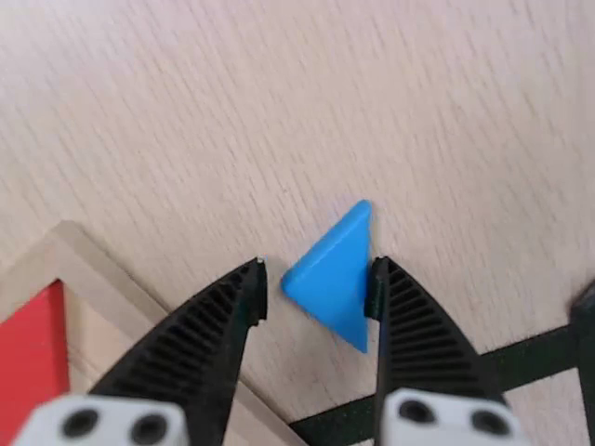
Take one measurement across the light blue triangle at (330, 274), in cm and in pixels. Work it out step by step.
Real span ≈ 2.5 cm
Opposite edges: (285, 273), (367, 276)
Apparent span = √((367 - 285)² + (276 - 273)²) = 82 px
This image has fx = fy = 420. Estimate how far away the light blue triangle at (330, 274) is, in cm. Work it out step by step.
Depth = focal length · real span / apparent span = 420 · 2.5 / 82 = 12.8 cm
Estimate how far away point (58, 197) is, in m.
0.118
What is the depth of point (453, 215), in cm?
12.7
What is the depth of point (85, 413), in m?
0.074
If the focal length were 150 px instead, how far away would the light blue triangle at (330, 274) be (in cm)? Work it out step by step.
Depth = focal length · real span / apparent span = 150 · 2.5 / 82 = 4.6 cm
